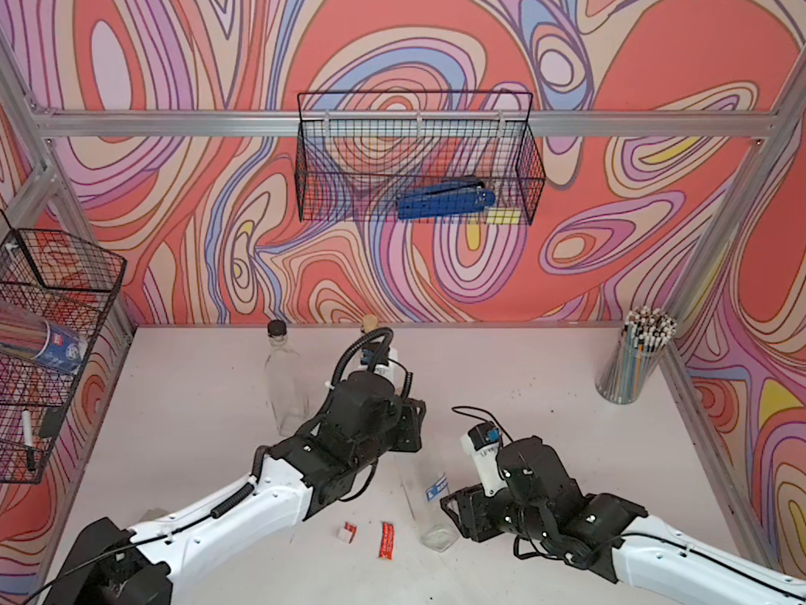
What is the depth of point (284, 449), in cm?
61.2
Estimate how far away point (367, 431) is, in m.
0.647
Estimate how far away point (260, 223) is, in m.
1.078
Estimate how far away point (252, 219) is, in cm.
107.3
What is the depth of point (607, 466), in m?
1.015
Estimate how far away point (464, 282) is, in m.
1.193
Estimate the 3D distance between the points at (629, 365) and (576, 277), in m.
0.238
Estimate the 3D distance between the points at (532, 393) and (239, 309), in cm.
64.5
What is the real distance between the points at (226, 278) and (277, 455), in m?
0.671
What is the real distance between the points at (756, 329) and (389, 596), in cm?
78.4
